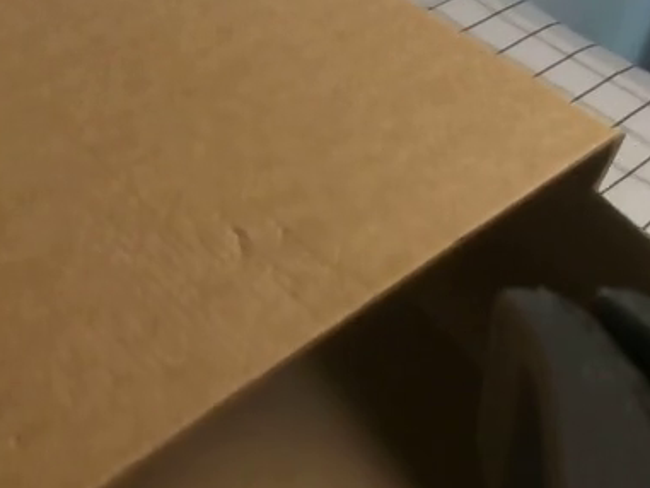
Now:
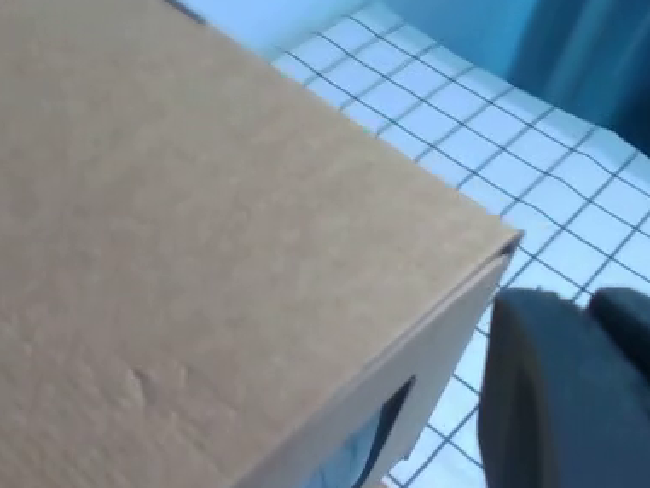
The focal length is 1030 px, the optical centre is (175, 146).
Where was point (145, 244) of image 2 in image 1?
[248, 124]
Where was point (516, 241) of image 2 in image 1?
[616, 142]
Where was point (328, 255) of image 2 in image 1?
[426, 143]
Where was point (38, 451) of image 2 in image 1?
[140, 285]
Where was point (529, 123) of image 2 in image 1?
[647, 101]
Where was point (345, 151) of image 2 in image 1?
[448, 56]
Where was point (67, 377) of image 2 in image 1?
[169, 228]
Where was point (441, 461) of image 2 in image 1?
hidden
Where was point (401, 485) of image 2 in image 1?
hidden
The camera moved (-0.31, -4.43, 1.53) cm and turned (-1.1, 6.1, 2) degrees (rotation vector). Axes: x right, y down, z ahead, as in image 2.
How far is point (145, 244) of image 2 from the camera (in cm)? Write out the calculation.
Same point in image 1: (248, 124)
Lens distortion: small
Without the rotation = (248, 124) rotated by (1.1, -6.1, -2) degrees = (137, 104)
Shift in y = 104 - 244 = -140 px
Pixels from centre = 104 - 146 = -42 px
Depth = (focal length · move down - pixels from centre · move ahead) / shift = (1030 · (-4.43) - (-42) · 1.53) / (-140) = (-4562.9 - (-64.26)) / (-140) = -4498.64 / (-140) = 32.1 cm
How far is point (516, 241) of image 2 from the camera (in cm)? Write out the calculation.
Same point in image 1: (616, 142)
Lens distortion: small
Without the rotation = (616, 142) rotated by (1.1, -6.1, -2) degrees = (491, 110)
Shift in y = 110 - 241 = -131 px
Pixels from centre = 110 - 146 = -36 px
Depth = (focal length · move down - pixels from centre · move ahead) / shift = (1030 · (-4.43) - (-36) · 1.53) / (-131) = (-4562.9 - (-55.08)) / (-131) = -4507.82 / (-131) = 34.4 cm
